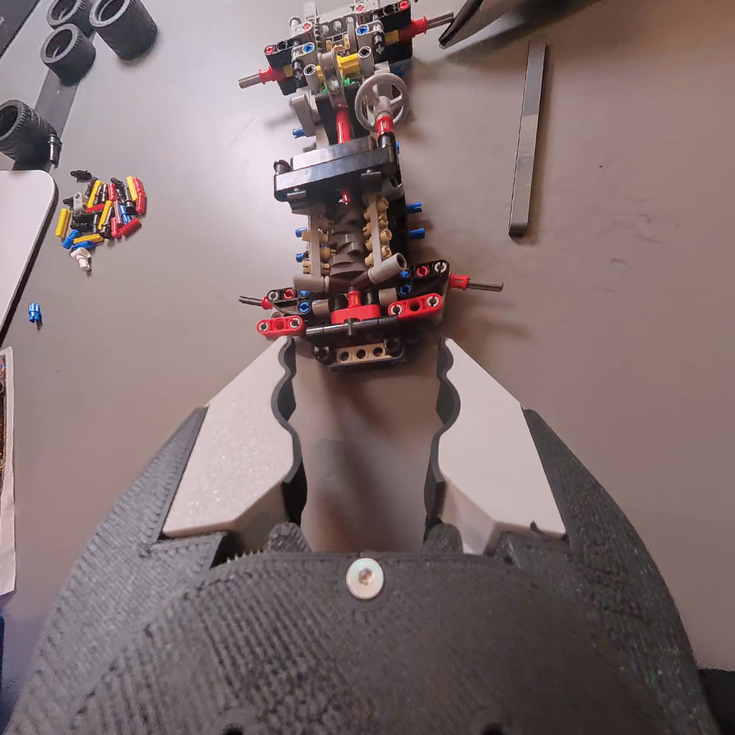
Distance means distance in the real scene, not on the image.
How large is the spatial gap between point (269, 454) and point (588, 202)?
0.185m

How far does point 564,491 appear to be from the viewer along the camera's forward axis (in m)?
0.068

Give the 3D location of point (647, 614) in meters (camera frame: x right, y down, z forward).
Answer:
(0.045, 0.040, 0.050)

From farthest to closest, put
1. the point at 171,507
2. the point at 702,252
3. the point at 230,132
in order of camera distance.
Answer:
1. the point at 230,132
2. the point at 702,252
3. the point at 171,507

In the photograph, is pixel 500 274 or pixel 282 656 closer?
pixel 282 656

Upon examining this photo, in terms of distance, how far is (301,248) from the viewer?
18.6 centimetres

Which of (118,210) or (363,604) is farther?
(118,210)

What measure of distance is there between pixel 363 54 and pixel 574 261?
0.497ft

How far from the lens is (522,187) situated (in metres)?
0.155

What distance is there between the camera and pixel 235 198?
20.6cm

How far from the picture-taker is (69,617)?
0.159ft

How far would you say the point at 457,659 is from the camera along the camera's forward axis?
1.65 inches

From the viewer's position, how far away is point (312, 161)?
0.441 feet

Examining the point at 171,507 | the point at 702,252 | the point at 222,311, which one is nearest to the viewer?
the point at 171,507

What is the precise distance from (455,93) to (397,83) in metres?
0.067

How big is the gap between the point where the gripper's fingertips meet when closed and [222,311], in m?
0.100

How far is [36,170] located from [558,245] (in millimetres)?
405

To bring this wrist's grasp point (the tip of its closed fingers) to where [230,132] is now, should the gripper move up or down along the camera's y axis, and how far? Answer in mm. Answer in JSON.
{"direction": "up", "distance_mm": 153}

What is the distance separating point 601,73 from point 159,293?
28.7cm

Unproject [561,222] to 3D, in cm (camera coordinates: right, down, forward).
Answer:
(9.7, -7.2, 15.4)

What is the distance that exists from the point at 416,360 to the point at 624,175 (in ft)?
0.446

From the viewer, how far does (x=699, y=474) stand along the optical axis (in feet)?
0.401

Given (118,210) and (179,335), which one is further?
(118,210)

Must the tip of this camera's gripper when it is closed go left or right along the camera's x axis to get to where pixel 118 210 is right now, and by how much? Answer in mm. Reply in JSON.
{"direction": "left", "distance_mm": 180}

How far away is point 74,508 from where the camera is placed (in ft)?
0.608

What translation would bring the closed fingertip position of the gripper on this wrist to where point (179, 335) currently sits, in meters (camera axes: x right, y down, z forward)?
(-0.118, -0.006, 0.042)

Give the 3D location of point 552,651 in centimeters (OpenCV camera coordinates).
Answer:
(2.6, 3.9, 4.3)
